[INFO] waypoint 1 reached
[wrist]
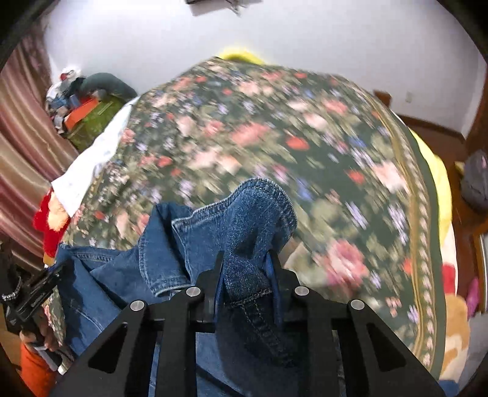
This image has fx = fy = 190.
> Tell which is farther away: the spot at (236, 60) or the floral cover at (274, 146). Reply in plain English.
In this photo, of the spot at (236, 60) and the floral cover at (274, 146), the more distant one is the spot at (236, 60).
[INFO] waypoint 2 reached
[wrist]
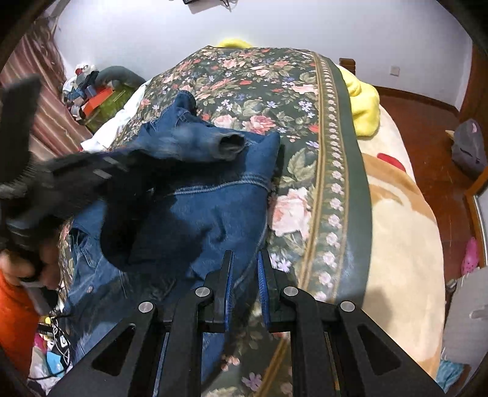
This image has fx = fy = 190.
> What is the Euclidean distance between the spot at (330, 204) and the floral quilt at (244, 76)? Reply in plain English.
Straight-line distance, the spot at (330, 204) to the floral quilt at (244, 76): 39.0 centimeters.
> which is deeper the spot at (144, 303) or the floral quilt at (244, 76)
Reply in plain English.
Comparing the spot at (144, 303) with the floral quilt at (244, 76), the object at greater depth is the floral quilt at (244, 76).
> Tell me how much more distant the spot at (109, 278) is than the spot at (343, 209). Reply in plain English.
The depth gap between the spot at (343, 209) and the farther spot at (109, 278) is 4.1 centimeters.
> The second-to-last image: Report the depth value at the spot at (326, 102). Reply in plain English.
The camera sees the spot at (326, 102) at a depth of 29.3 centimeters.
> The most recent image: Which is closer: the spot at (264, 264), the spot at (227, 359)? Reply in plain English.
The nearer to the camera, of the spot at (264, 264) and the spot at (227, 359), is the spot at (264, 264).
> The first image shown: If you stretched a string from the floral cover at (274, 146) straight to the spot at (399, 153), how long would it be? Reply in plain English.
The Euclidean distance from the floral cover at (274, 146) to the spot at (399, 153) measures 19.9 centimeters.
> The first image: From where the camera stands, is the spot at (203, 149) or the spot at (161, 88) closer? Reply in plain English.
Comparing the spot at (203, 149) with the spot at (161, 88), the nearer to the camera is the spot at (203, 149).
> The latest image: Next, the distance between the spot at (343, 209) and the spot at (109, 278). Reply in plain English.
The distance from the spot at (343, 209) to the spot at (109, 278) is 33.0 centimeters.
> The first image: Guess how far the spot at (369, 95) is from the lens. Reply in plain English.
The z-distance from the camera to the spot at (369, 95) is 32.1 centimeters.
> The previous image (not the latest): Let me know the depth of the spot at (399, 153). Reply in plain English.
The spot at (399, 153) sits 20.8 centimeters from the camera.
